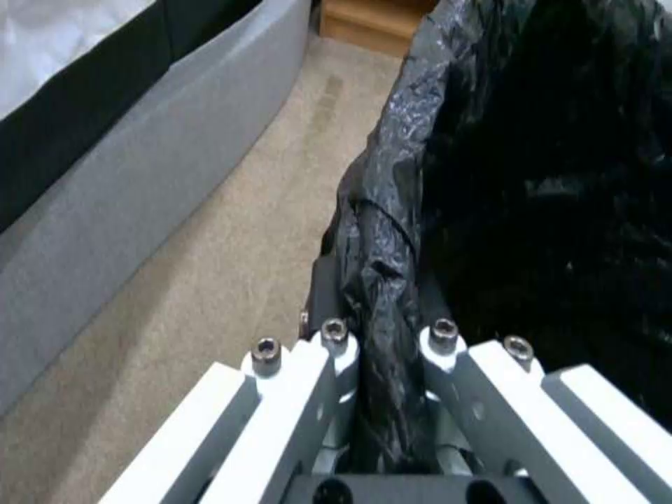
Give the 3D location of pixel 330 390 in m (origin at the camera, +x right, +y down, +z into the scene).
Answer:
(-0.002, 0.026, 0.085)

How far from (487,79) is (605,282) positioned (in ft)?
0.416

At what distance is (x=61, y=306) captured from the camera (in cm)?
41.5

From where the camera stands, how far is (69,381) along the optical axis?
42.9 cm

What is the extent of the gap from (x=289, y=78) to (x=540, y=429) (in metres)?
0.858

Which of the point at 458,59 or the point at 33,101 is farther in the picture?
the point at 33,101

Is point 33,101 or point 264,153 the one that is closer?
point 33,101

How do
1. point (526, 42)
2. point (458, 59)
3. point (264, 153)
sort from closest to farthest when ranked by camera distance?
point (458, 59), point (526, 42), point (264, 153)

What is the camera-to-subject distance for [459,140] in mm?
158

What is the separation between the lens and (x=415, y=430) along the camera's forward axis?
8.7 centimetres

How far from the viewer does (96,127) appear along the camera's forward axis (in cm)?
38.0

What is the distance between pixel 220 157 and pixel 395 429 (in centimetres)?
61.2

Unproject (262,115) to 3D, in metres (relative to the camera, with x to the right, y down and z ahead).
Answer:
(-0.161, -0.218, 0.734)

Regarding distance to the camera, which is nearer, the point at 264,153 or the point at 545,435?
the point at 545,435

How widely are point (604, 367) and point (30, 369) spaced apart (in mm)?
568

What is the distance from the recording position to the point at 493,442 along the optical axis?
0.072m

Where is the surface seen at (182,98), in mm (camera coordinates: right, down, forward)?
(-226, -167, 496)

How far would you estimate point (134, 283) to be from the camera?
1.689 feet

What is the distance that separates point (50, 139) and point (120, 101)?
97mm

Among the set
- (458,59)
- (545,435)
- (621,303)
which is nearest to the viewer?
(545,435)

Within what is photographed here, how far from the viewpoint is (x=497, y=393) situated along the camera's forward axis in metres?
0.071

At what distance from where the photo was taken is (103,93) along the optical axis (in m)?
0.375

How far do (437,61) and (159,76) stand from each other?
453mm
